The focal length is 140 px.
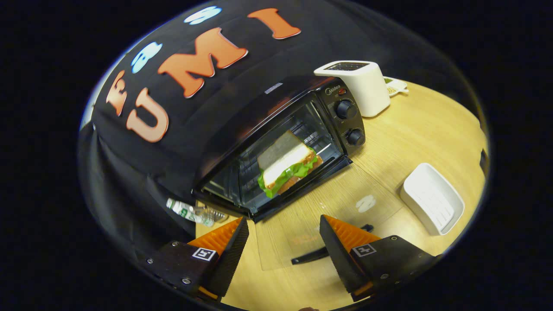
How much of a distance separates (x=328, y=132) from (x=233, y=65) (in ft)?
1.732

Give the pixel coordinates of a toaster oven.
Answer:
[298, 129]

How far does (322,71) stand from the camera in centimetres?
32.8

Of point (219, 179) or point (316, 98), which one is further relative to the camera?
point (219, 179)

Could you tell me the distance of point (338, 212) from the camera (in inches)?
8.83

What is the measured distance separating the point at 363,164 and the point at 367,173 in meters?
0.025

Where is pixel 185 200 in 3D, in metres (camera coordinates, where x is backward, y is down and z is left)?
(-0.832, 0.333, 0.702)

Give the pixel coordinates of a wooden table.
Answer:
(423, 129)

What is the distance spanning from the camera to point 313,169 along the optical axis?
0.261m

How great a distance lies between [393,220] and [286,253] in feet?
0.678

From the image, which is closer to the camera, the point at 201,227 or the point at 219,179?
the point at 219,179

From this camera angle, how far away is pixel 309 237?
22.1 cm

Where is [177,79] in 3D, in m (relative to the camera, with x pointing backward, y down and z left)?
(-0.390, -0.414, 0.455)

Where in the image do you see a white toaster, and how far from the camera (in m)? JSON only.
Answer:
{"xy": [365, 86], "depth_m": 0.233}

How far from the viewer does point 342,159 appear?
0.255 m

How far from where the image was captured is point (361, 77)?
0.216m

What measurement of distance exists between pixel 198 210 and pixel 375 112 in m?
0.562

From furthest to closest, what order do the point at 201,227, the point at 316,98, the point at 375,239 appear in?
1. the point at 201,227
2. the point at 316,98
3. the point at 375,239

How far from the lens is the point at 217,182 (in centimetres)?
24.2

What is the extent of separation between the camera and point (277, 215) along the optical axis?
0.953ft
